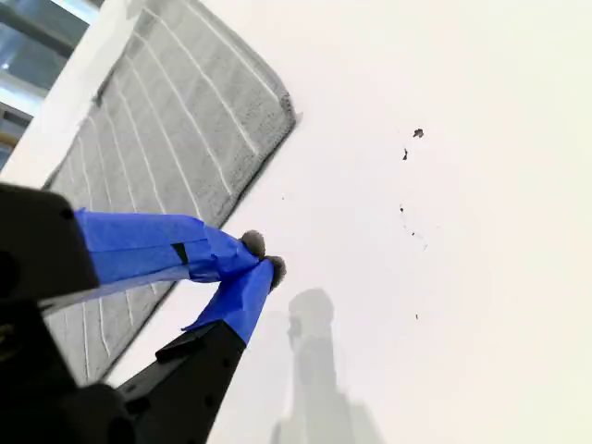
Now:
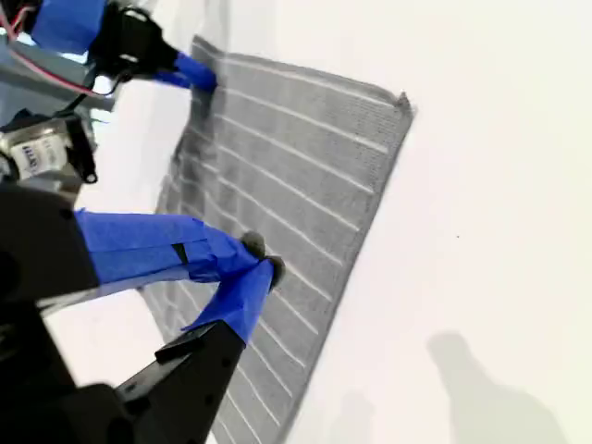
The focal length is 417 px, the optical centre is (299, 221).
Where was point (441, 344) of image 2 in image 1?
hidden
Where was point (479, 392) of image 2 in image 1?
[247, 361]
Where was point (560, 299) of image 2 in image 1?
[338, 266]
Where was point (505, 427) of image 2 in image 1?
[257, 403]
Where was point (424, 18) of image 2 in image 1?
out of view
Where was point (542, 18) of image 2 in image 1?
out of view
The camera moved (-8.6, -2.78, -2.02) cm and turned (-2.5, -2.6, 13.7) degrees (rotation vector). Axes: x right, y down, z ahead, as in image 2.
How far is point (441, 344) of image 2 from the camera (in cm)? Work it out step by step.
Same point in image 1: hidden, so can't triangulate
Estimated depth: about 21.7 cm
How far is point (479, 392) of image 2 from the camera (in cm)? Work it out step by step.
Same point in image 1: (247, 361)
Lens distortion: small
Without the rotation = (247, 361) rotated by (2.5, 2.6, -13.7) degrees = (298, 347)
Parallax in x = 298 - 479 = -181 px
Pixels from centre = 298 - 299 = -1 px
Depth = (focal length * move right - pixels from centre * move ahead) / parallax = (417 * (-8.6) - (-1) * (-2.02)) / (-181) = (-3586.2 - 2.02) / (-181) = -3588.22 / (-181) = 19.8 cm
